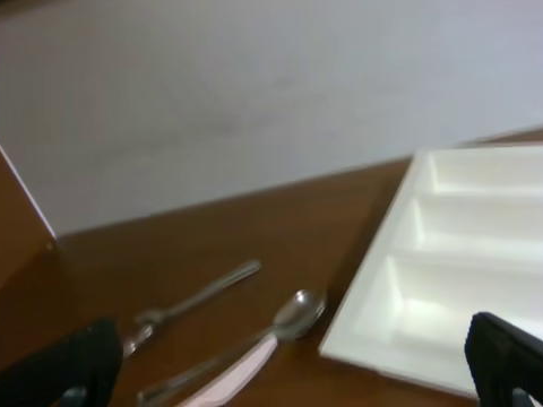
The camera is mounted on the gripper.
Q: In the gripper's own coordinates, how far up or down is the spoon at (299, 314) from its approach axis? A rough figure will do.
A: Down by 0.18 m.
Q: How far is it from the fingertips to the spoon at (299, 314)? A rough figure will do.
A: 0.27 m.
